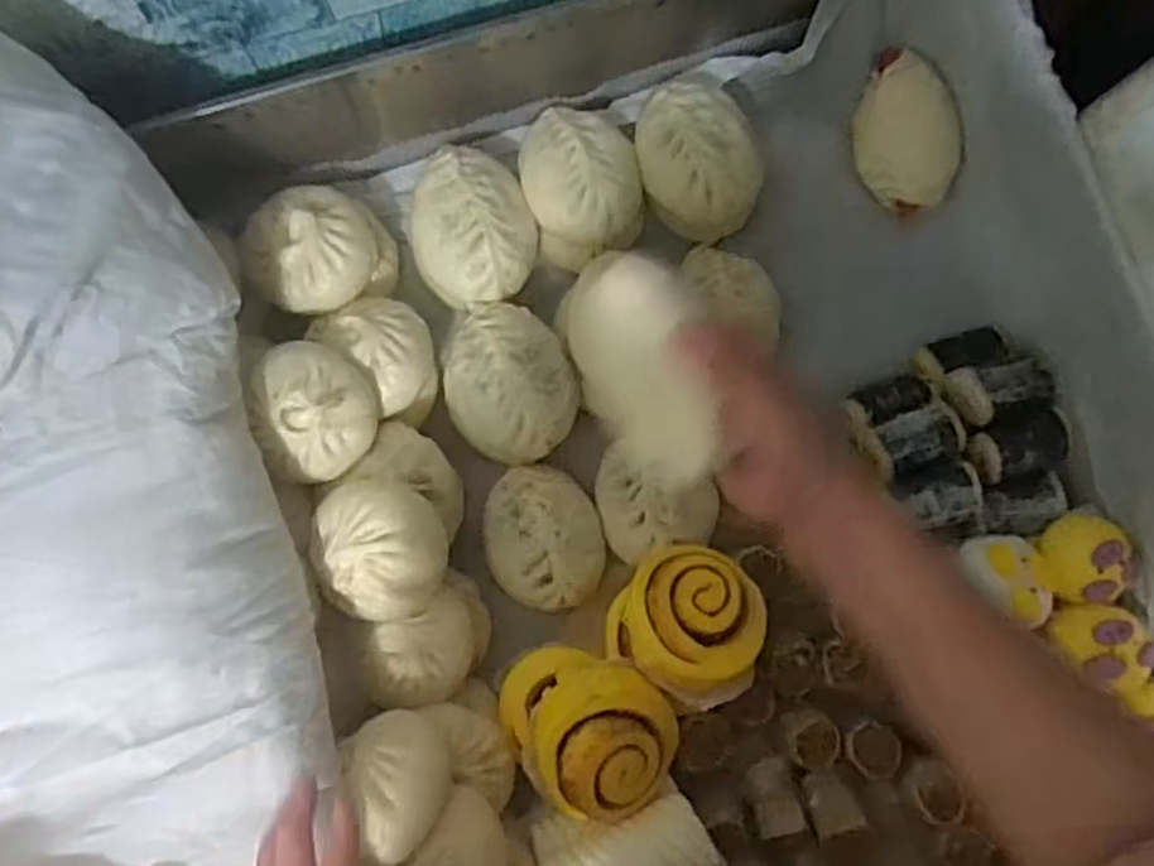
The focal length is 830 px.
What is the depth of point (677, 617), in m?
0.558
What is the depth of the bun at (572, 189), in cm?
64.3
